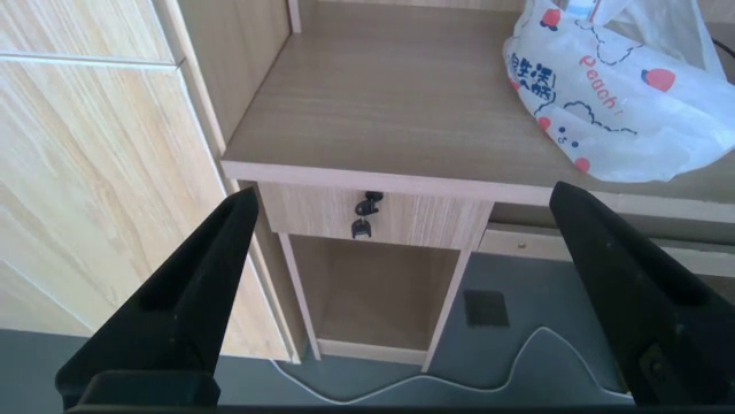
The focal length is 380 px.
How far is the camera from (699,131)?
0.367 m

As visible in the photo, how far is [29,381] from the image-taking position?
38.35 inches

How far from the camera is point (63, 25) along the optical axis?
12.69 inches

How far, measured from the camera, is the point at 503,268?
117.0 centimetres

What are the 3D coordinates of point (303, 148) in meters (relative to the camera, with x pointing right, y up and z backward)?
(-0.073, 0.079, -0.437)

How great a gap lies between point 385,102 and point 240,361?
2.613 ft

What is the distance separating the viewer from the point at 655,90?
38.2cm

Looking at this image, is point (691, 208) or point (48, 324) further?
point (48, 324)

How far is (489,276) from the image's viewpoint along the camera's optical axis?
1.153 m

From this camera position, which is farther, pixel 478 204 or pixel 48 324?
pixel 48 324

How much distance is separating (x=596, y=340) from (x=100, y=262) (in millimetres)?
1184

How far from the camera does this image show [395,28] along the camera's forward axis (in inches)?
25.28

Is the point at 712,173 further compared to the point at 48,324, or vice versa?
the point at 48,324

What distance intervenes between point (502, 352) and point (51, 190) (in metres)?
1.020

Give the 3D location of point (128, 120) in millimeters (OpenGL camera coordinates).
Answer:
(-249, 102, -393)

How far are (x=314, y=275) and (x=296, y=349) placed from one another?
234 mm

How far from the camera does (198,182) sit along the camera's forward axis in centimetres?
45.6
